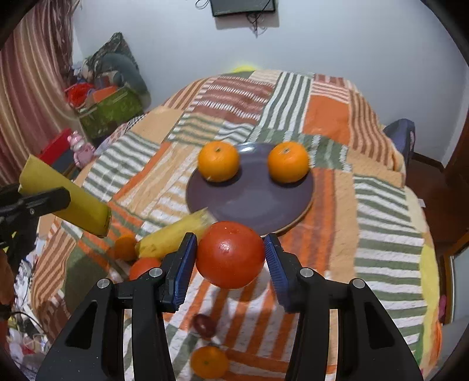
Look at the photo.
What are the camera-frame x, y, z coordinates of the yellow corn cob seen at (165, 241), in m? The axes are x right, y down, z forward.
(-0.072, 0.053, 0.191)

